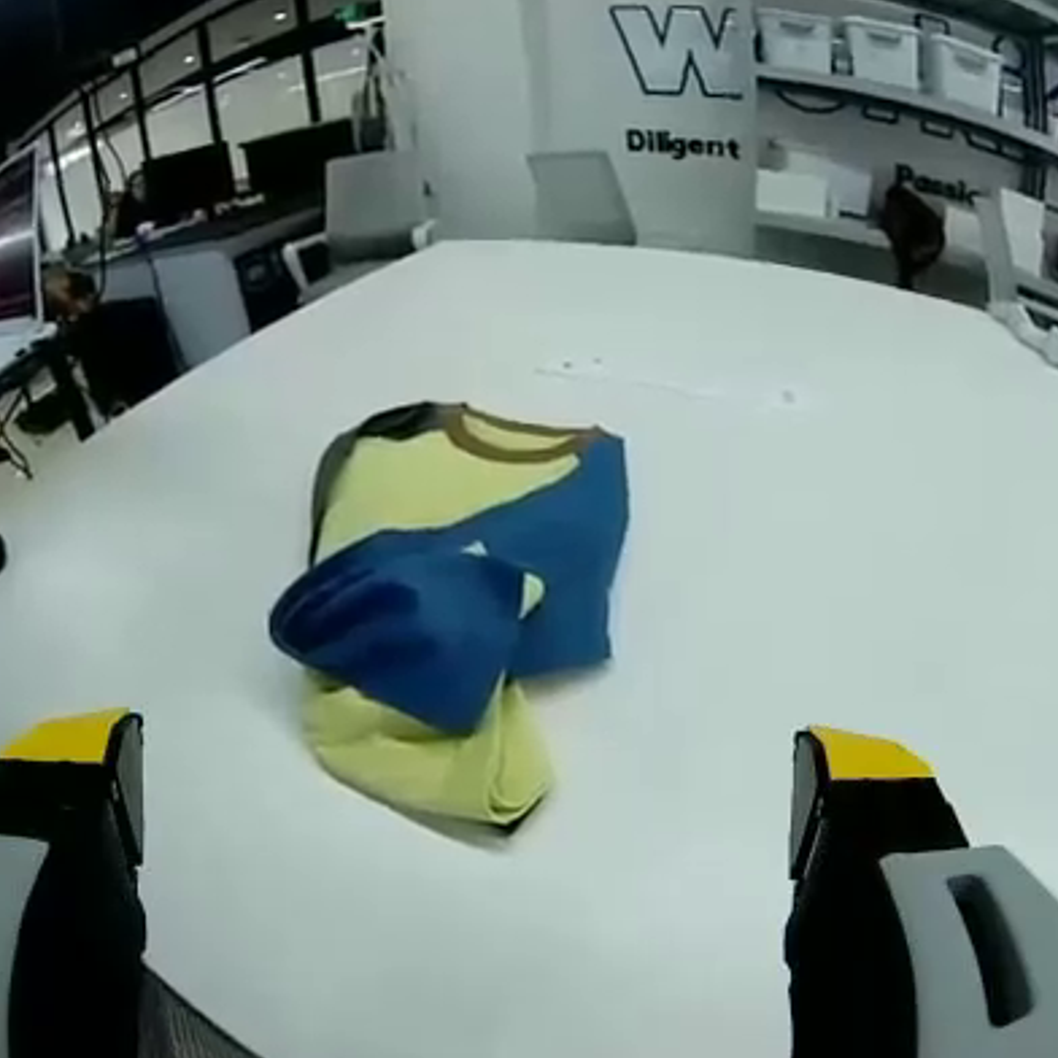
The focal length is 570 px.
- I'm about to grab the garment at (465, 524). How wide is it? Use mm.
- Something like 163 millimeters.
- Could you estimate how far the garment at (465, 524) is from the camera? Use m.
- I'd estimate 0.356 meters.
